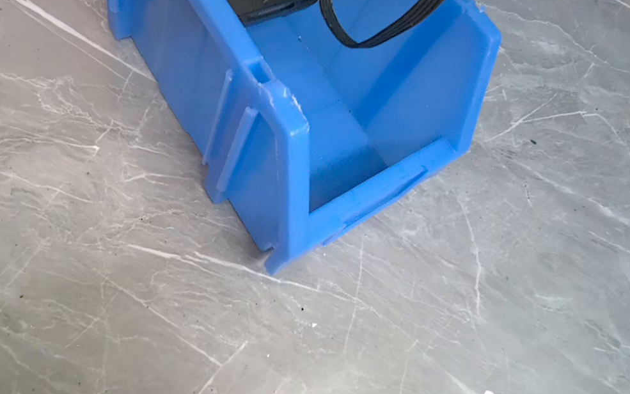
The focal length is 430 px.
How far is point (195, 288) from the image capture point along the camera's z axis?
0.826ft

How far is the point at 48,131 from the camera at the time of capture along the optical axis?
0.255 meters

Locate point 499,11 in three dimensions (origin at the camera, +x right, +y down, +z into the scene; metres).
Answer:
(0.182, -0.174, 0.498)

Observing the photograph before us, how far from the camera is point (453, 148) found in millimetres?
302

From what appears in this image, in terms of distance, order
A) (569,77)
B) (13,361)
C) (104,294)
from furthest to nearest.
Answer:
1. (569,77)
2. (104,294)
3. (13,361)

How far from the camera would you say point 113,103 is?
282mm

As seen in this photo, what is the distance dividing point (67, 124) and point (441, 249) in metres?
0.275

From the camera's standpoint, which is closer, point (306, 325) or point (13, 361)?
point (13, 361)

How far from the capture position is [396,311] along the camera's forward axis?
30.1cm

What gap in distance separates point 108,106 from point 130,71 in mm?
32

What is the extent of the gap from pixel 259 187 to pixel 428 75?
13.4 cm

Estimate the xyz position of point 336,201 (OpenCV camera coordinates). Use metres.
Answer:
(0.010, 0.003, 0.250)

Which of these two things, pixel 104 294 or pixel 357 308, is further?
pixel 357 308

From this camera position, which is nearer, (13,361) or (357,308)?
(13,361)

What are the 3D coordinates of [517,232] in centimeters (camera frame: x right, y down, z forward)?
(15.7, 2.9, 37.6)

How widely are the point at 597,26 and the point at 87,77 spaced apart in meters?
0.542

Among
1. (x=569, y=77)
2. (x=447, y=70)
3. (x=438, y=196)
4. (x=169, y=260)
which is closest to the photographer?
(x=169, y=260)

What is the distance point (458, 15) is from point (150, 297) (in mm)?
233

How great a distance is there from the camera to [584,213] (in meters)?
0.415

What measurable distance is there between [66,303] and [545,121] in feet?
1.419

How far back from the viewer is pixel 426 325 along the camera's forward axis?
306 mm

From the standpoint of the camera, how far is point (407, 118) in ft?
1.055

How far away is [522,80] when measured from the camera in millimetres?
462
